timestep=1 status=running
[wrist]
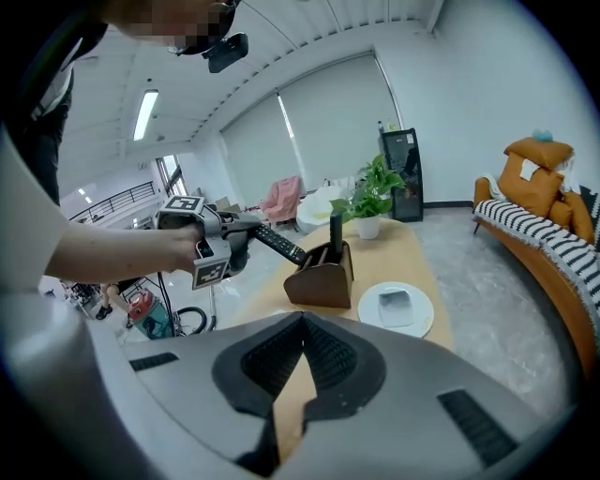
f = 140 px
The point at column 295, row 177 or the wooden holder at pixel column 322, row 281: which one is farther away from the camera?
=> The point at column 295, row 177.
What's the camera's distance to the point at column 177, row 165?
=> 4.04 m.
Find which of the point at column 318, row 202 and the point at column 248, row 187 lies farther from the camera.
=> The point at column 248, row 187.
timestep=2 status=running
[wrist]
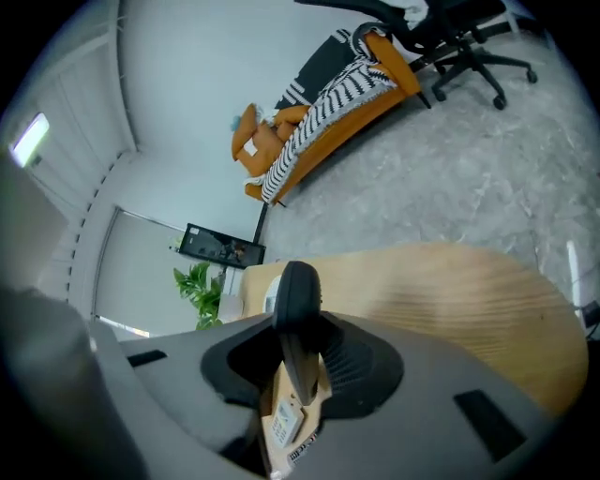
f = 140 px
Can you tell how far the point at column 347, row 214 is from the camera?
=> 0.85 m.
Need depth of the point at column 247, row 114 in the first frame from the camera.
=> 2.24 m.
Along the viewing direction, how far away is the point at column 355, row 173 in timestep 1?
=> 2.07 m.
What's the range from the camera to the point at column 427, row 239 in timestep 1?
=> 1.10 m.
